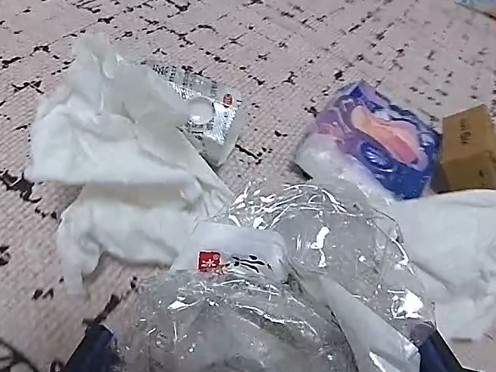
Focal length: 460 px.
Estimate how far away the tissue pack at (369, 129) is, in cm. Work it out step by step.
Real size ≈ 5.7 cm
Opposite edges: (329, 101), (431, 173)
Apparent size = √((431 - 329)² + (173 - 101)²) = 125 px
Distance from the camera = focal length × real size / apparent size = 460 × 5.7 / 125 = 21.0 cm
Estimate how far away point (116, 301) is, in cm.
13.5
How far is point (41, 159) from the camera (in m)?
0.120
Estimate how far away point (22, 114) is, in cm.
17.1
